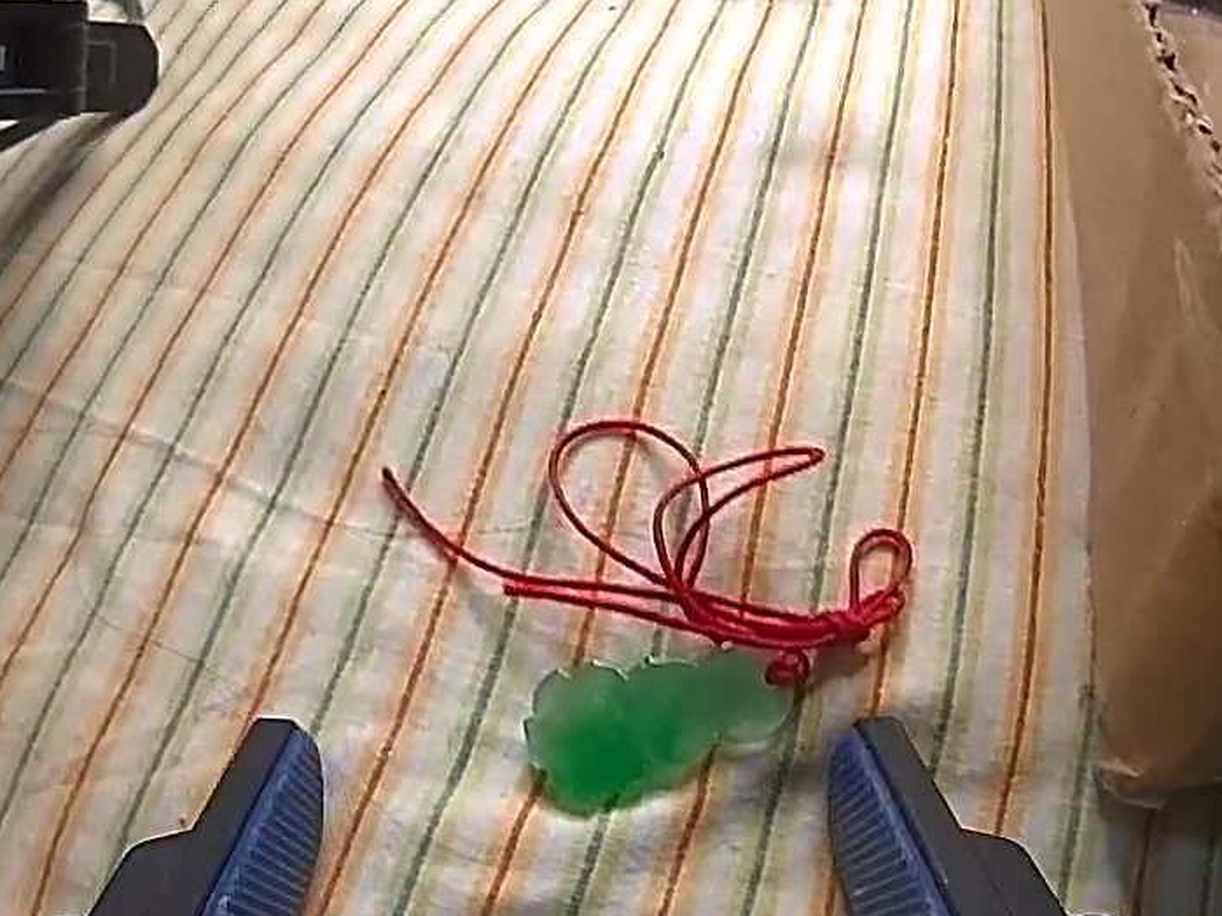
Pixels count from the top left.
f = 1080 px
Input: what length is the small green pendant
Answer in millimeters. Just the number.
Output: 29
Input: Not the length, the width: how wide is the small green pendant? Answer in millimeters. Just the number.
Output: 14
